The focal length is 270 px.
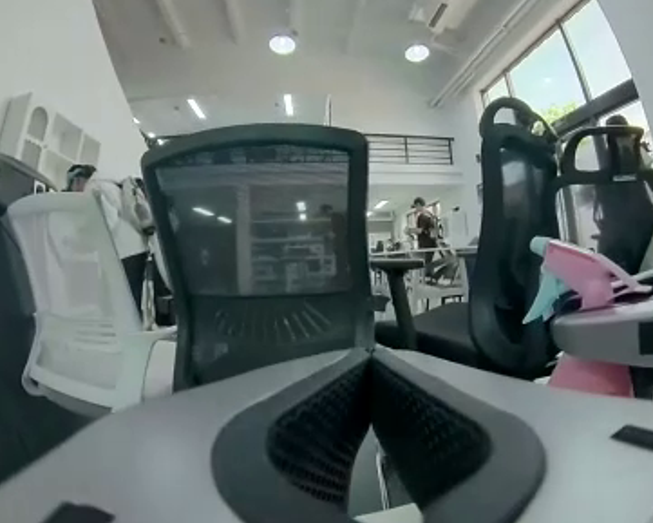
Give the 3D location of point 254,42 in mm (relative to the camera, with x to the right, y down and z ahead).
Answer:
(-1526, -4097, 4223)

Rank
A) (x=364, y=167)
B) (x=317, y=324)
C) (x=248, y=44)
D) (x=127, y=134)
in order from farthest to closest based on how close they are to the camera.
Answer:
1. (x=248, y=44)
2. (x=127, y=134)
3. (x=317, y=324)
4. (x=364, y=167)

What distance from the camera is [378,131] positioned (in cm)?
475.3

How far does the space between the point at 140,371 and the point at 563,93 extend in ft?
16.432

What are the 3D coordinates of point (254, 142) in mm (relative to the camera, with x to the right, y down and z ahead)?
(-133, -208, 456)

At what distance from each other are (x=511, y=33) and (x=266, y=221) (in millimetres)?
4787

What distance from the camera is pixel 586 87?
2.163 meters

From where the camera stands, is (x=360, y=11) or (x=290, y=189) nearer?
(x=290, y=189)

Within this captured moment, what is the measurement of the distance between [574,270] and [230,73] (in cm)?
587.9

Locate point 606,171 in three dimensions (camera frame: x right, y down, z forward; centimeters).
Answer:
(84.2, -24.3, 54.6)

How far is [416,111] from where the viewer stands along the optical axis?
4.714 m

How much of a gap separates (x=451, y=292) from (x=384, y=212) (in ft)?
10.159

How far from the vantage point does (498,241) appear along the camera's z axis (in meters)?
0.584

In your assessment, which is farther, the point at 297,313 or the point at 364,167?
the point at 297,313

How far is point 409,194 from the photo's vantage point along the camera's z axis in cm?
478.5

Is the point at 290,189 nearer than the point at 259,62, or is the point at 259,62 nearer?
the point at 290,189

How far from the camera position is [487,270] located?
2.009ft

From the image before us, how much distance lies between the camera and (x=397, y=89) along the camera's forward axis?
459.0cm

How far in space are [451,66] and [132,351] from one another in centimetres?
579.4

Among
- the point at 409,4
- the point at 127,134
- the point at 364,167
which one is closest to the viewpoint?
the point at 364,167

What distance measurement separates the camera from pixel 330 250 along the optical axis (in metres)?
0.558

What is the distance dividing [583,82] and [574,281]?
440.3 cm

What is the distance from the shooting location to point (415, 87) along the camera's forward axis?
459.5cm
